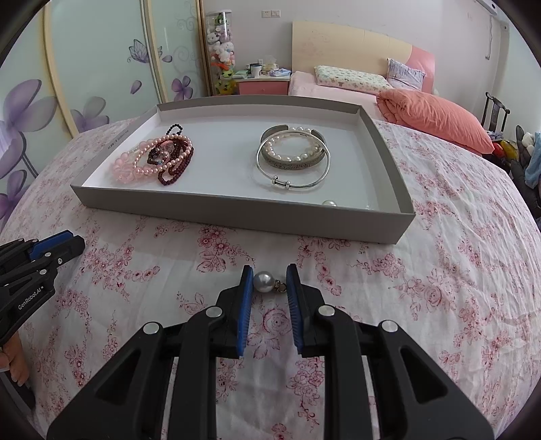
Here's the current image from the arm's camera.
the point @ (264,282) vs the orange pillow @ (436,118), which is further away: the orange pillow
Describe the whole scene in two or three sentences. A black two-fingered gripper has a small shiny round item between its tips, above a pale fabric with a red floral pattern. Behind it is a grey-rimmed tray holding bracelets and beaded jewelry. In the background are a headboard, pillows, and wall panels decorated with purple flowers.
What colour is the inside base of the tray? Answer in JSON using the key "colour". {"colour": "white"}
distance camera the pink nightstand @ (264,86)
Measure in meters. 1.573 m
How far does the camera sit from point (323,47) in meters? 1.392 m
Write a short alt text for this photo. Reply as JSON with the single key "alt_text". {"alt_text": "A black gripper holding a small shiny round item over a patterned fabric surface, with a tray of jewelry behind it"}
